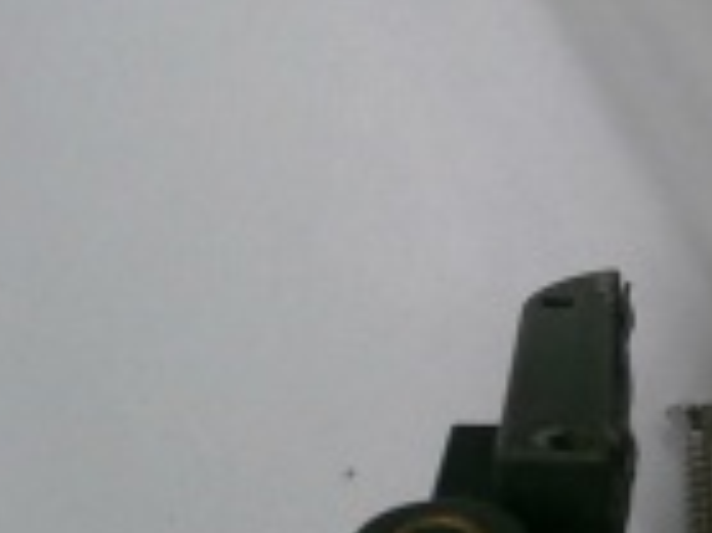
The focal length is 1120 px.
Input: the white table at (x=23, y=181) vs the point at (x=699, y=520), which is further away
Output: The white table.
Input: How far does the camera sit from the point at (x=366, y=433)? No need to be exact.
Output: Approx. 0.13 metres.
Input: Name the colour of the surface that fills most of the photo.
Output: It is a pale greyish white.
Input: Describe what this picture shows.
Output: A blurry close view shows a dark gripper-like part reaching in from the bottom over a plain, pale surface, with a ridged metallic-looking object partly visible at the right edge.
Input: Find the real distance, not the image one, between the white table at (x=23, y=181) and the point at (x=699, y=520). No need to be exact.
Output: Approx. 0.10 metres.
